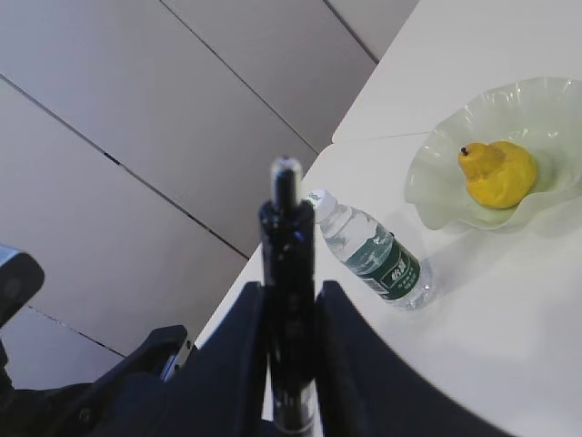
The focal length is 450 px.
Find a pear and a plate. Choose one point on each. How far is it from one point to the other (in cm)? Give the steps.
Pear: pixel (496, 173), depth ≈ 47.2 cm
Plate: pixel (427, 196), depth ≈ 55.6 cm
Gap across the image ≈ 5.1 cm
Depth gap = 55.6 - 47.2 = 8.4 cm
Distance = sqrt(gap across the image^2 + depth gap^2) = sqrt(5.1^2 + 8.4^2) = 9.8 cm
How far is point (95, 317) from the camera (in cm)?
108.0
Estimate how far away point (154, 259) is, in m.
1.121
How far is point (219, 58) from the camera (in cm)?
114.3
